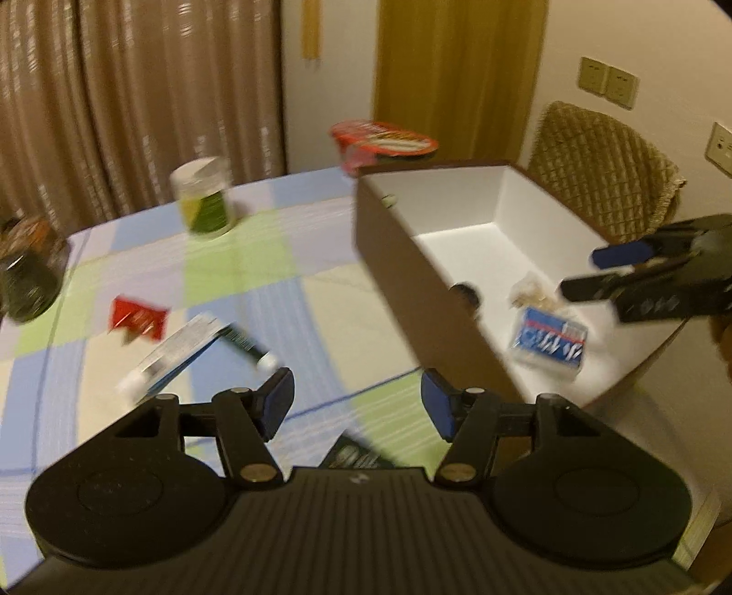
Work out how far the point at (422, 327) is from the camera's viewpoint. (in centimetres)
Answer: ~29.5 centimetres.
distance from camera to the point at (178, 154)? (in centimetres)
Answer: ~123.3 centimetres.
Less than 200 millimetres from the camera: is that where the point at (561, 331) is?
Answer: No.
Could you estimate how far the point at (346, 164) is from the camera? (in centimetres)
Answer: ~58.5 centimetres.
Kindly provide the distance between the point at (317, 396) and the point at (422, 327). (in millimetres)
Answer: ~114 millimetres.
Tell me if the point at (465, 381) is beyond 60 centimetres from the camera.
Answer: No.
